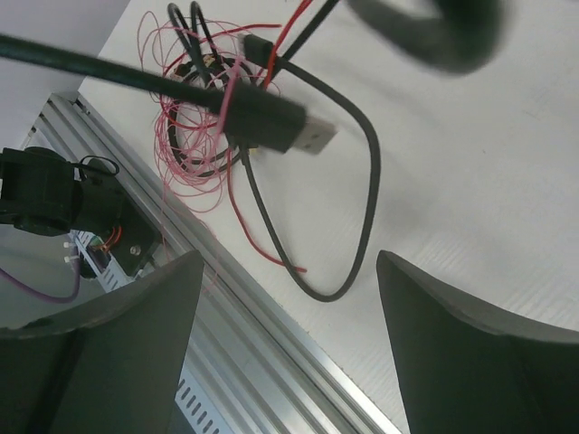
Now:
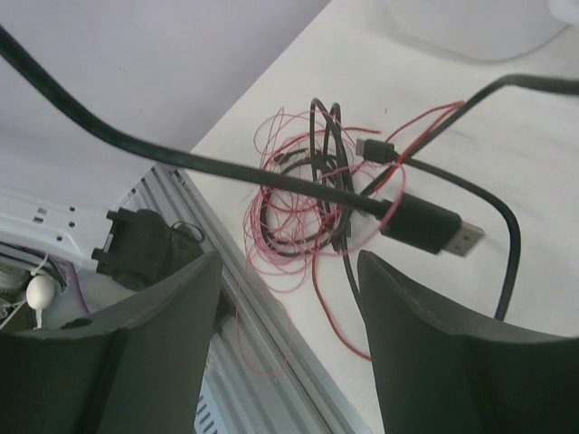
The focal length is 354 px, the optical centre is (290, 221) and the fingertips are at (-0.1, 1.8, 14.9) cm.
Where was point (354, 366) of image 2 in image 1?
[274, 270]
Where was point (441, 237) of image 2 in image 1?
[286, 135]
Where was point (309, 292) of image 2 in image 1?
[228, 208]
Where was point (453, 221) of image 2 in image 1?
[297, 117]
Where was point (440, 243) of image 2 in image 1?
[287, 141]
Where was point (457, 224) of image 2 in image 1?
[302, 120]
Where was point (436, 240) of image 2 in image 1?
[282, 139]
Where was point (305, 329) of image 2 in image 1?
[228, 244]
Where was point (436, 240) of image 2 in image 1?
[282, 138]
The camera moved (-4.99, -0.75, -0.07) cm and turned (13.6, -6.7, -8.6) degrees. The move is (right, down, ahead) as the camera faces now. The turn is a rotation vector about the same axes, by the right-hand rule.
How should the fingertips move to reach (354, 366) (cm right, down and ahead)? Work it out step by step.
In image 1: (274, 270)
Lens distortion: small
Corrected for the turn = (274, 270) rotated by (-13.6, 6.7, 8.6) degrees = (302, 360)
Disparity in x = 302 - 354 = -52 px
Pixels from centre = 302 - 290 = 12 px
Depth = (focal length · move right - pixels from centre · move ahead) / disparity = (354 · (-4.99) - 12 · (-0.07)) / (-52) = (-1766.46 - (-0.84)) / (-52) = -1765.62 / (-52) = 34.0 cm
Right of the camera = (x - centre x) · depth / focal length = (354 - 290) · 34.0 / 354 = 6.1 cm
Down from the camera = (y - centre y) · depth / focal length = (366 - 221) · 34.0 / 354 = 13.9 cm
From the fingertips = (right, down, depth) - fingertips = (6.1, 13.9, 34.0) - (-0.1, 1.8, 14.9) = (6.2, 12.1, 19.1) cm
Between the fingers? no
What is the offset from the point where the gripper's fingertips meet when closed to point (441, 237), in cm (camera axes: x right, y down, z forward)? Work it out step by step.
In image 1: (286, 135)
Lens distortion: small
Corrected for the turn = (286, 135) rotated by (-13.6, 6.7, 8.6) degrees = (334, 224)
Disparity in x = 334 - 441 = -107 px
Pixels from centre = 334 - 290 = 44 px
Depth = (focal length · move right - pixels from centre · move ahead) / disparity = (354 · (-4.99) - 44 · (-0.07)) / (-107) = (-1766.46 - (-3.08)) / (-107) = -1763.38 / (-107) = 16.5 cm
Right of the camera = (x - centre x) · depth / focal length = (441 - 290) · 16.5 / 354 = 7.0 cm
Down from the camera = (y - centre y) · depth / focal length = (237 - 221) · 16.5 / 354 = 0.7 cm
From the fingertips = (right, down, depth) - fingertips = (7.0, 0.7, 16.5) - (-0.1, 1.8, 14.9) = (7.1, -1.1, 1.6) cm
Between the fingers? no
